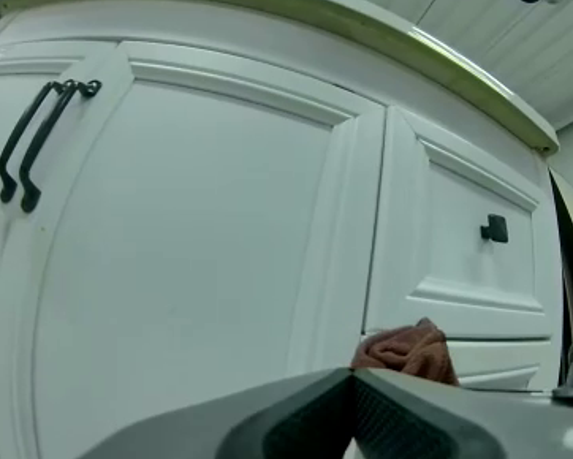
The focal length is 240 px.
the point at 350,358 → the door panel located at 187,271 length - 5.2 inches.
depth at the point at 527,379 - 6.3 inches.
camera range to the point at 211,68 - 8.2 inches.
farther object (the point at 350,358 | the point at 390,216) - The point at 390,216.
